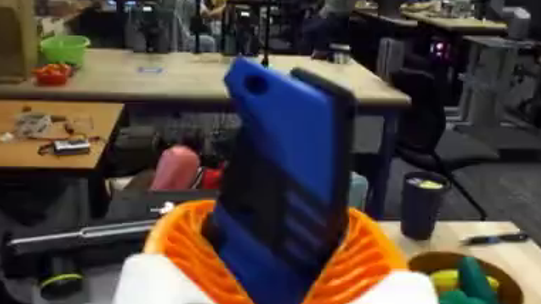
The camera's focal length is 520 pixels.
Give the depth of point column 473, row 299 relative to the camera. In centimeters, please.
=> Roughly 59.9 centimeters from the viewpoint.
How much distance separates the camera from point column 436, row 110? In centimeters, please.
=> The camera is 240.3 centimeters from point column 436, row 110.
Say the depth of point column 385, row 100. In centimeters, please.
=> 214.8 centimeters or so.
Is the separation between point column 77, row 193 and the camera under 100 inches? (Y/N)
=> Y
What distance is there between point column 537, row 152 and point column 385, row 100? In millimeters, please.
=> Approximately 2059 millimeters.
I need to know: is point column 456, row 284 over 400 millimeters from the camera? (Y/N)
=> Y
